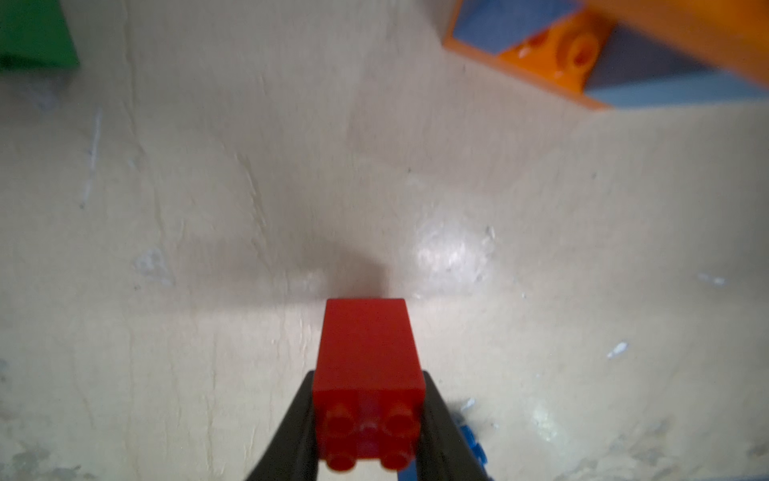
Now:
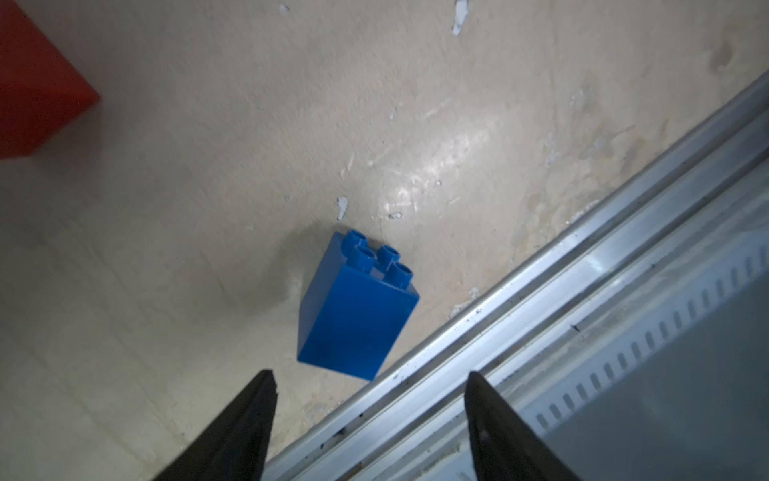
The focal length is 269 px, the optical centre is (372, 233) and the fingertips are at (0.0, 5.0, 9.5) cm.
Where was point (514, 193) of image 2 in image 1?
[577, 453]
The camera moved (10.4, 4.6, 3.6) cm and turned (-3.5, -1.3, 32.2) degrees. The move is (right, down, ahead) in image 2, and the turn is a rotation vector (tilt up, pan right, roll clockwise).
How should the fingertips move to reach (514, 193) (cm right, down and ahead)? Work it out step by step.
Same point in image 1: (577, 453)
Lens distortion: small
Without the rotation = (577, 453) rotated by (3.5, 1.3, -32.2) degrees = (661, 292)
Shift in x = 661 - 514 = 147 px
Pixels from centre = 661 - 372 = 289 px
Depth = (focal length * move right - pixels from centre * move ahead) / shift = (269 * 10.4 - 289 * 3.6) / 147 = (2797.6 - 1040.4) / 147 = 1757.2 / 147 = 12.0 cm
Right of the camera = (x - centre x) * depth / focal length = (514 - 372) * 12.0 / 269 = 6.3 cm
Down from the camera = (y - centre y) * depth / focal length = (193 - 233) * 12.0 / 269 = -1.8 cm
Offset = (right, down, depth) - fingertips = (6.3, -1.8, 12.0) - (0.0, 5.0, 9.5) = (6.3, -6.8, 2.5) cm
Would the fingertips close on that exact spot? no
